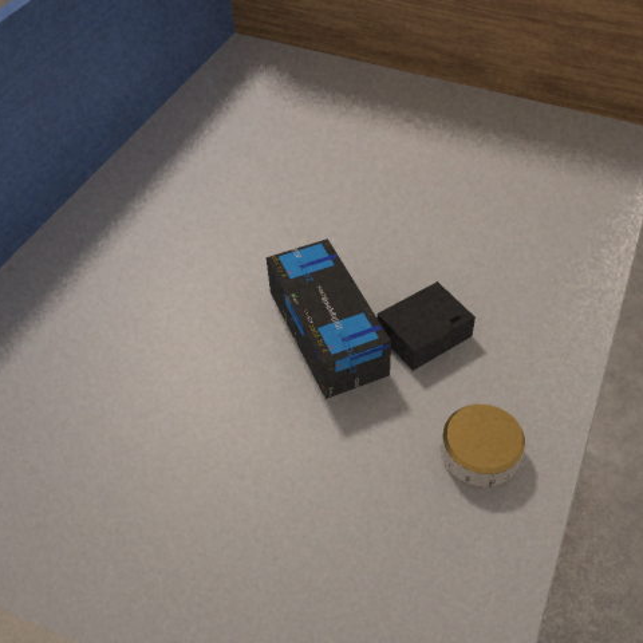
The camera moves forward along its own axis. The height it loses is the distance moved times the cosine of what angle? 41 degrees
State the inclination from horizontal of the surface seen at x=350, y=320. 0 degrees
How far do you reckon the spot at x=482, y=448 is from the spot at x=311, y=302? 0.253 m
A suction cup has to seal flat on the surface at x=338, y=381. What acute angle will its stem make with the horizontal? 0 degrees
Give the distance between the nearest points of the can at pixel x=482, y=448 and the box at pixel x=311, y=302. 0.097 m
